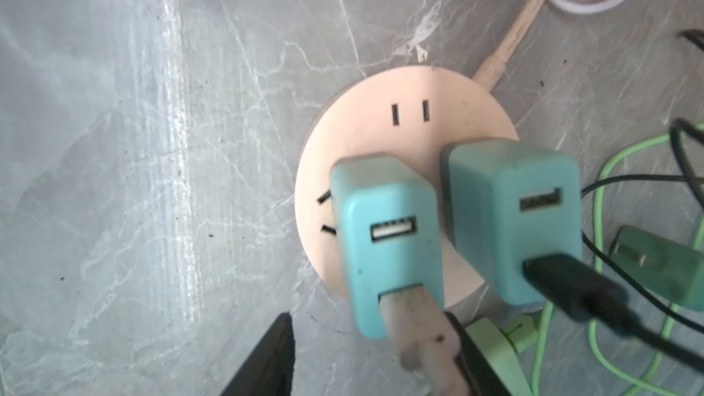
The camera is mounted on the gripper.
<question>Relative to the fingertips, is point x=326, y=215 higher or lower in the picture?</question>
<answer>higher</answer>
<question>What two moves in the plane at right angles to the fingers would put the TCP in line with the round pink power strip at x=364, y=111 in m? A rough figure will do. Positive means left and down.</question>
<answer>[+0.00, -0.05]</answer>
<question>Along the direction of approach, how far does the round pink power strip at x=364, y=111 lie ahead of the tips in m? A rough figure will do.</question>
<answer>0.05</answer>
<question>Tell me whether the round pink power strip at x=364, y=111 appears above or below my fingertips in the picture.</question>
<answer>above</answer>
